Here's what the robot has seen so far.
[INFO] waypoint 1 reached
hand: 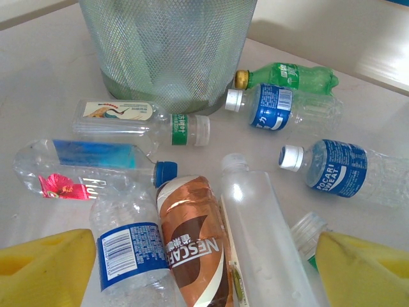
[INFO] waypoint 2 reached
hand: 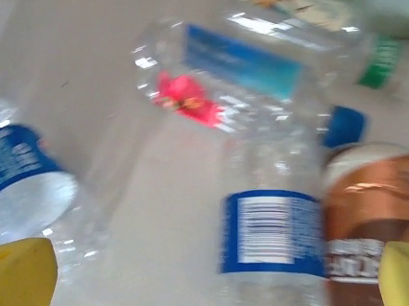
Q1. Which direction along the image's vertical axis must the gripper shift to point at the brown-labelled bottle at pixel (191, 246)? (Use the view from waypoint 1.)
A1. down

